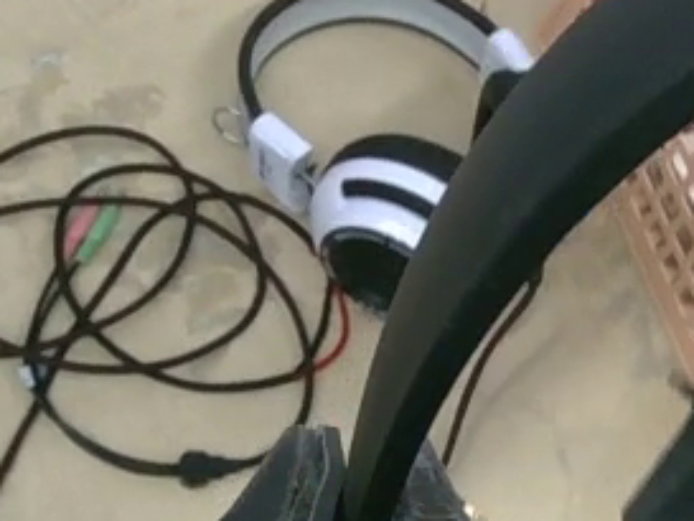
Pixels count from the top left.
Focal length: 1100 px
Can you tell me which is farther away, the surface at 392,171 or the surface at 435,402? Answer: The surface at 392,171
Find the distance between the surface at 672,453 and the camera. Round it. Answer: 37 centimetres
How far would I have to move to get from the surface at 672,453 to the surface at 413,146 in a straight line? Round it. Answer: 20 centimetres
